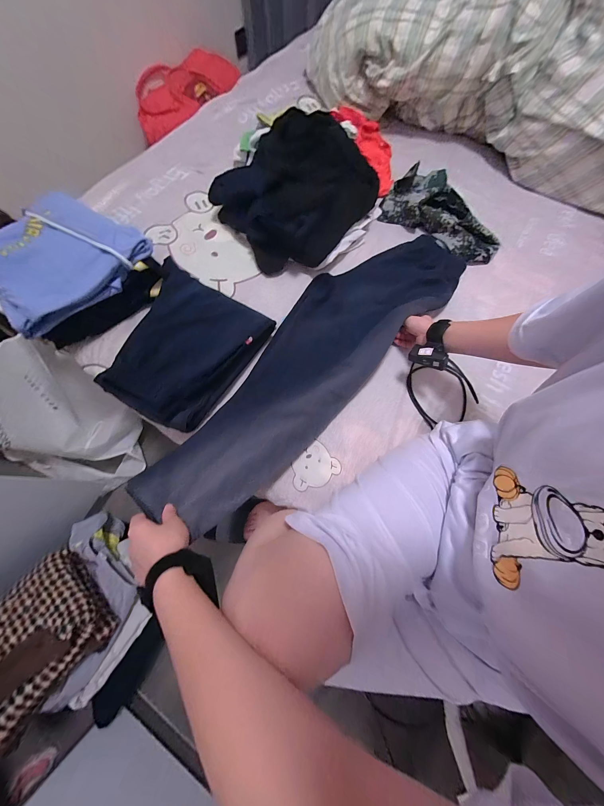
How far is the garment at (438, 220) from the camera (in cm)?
72.9
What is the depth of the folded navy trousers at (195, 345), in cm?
56.5
